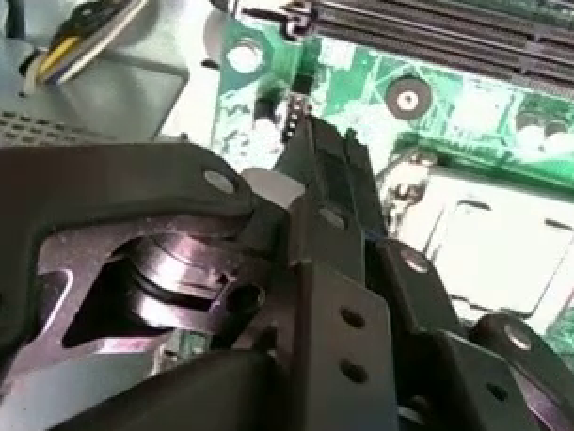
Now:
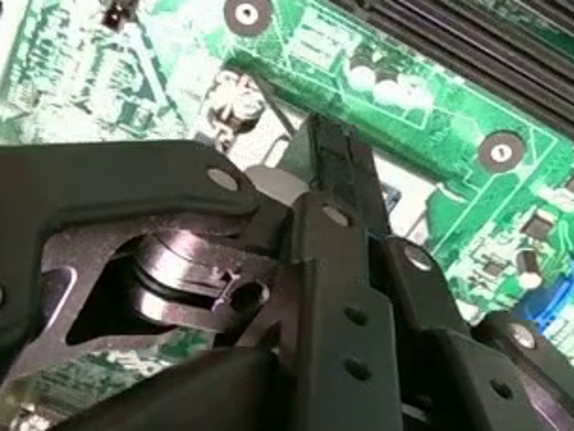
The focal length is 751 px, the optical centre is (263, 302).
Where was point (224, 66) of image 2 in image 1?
[394, 150]
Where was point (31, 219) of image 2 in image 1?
on the gripper
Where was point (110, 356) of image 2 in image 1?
hidden
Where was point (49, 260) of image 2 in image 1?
on the gripper
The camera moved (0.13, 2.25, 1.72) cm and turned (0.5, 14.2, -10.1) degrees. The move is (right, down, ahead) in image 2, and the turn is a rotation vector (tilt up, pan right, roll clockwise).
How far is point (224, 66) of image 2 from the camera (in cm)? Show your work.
In image 1: (394, 150)
Lens distortion: small
Without the rotation = (394, 150) rotated by (-0.5, -14.2, 10.1) degrees = (231, 168)
Shift in y = 168 − 66 = 102 px
Pixels from centre = 168 − 302 = -134 px
Depth = (focal length × move down − pixels from centre × move ahead) / shift = (751 × 2.25 − (-134) × 1.72) / 102 = (1689.75 − (-230.48)) / 102 = 1920.23 / 102 = 18.8 cm
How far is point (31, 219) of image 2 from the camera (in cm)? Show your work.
In image 1: it moves with the camera, so can't triangulate
Depth by eye ≈ 8.8 cm
